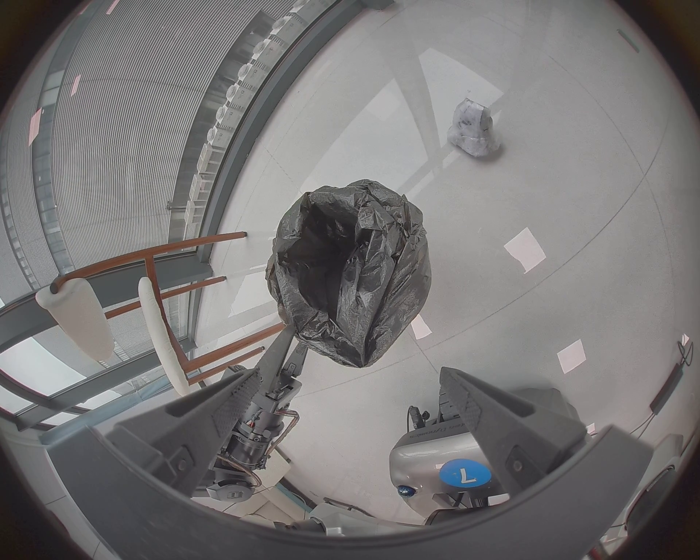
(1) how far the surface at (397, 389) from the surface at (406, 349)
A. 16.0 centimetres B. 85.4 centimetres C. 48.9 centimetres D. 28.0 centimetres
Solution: A
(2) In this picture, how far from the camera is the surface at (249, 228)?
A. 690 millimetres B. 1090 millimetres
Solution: A
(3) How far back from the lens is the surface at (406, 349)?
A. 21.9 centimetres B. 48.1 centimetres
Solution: B
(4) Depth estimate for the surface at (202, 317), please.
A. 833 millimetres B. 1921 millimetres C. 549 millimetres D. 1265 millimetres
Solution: D
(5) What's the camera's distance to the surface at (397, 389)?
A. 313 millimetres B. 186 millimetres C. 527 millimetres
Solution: C
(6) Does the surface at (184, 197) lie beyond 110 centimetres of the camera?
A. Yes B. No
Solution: B
